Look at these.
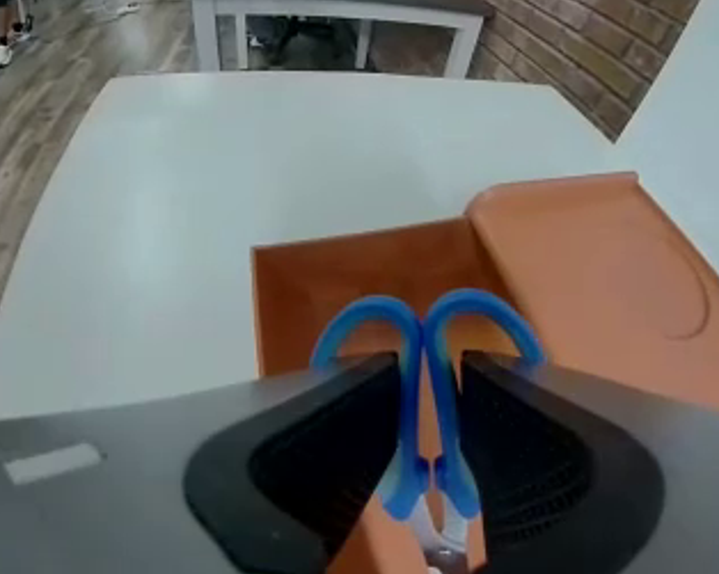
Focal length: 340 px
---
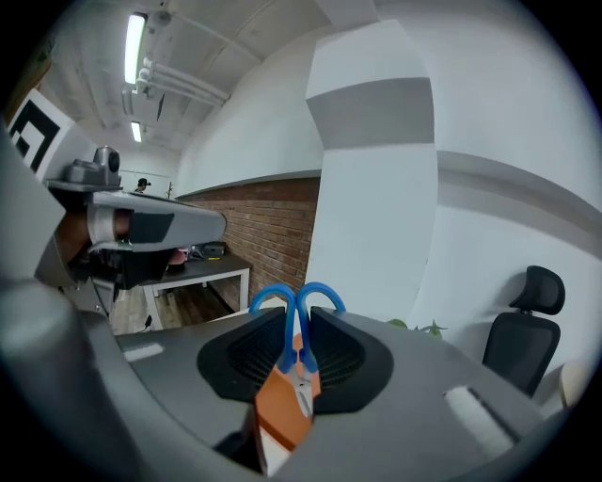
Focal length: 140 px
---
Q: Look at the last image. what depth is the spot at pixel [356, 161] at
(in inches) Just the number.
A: 18.1
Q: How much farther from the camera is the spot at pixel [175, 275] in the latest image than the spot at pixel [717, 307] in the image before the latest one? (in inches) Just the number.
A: 21.7
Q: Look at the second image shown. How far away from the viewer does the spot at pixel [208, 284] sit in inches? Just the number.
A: 72.5
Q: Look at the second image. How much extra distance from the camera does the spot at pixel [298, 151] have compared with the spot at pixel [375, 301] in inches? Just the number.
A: 10.5
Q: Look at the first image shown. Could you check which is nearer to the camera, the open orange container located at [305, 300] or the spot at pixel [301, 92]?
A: open orange container located at [305, 300]
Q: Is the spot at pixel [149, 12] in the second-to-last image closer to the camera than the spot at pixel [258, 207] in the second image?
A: no
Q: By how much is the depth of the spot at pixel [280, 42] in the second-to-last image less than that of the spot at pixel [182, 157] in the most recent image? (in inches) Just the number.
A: 60.0
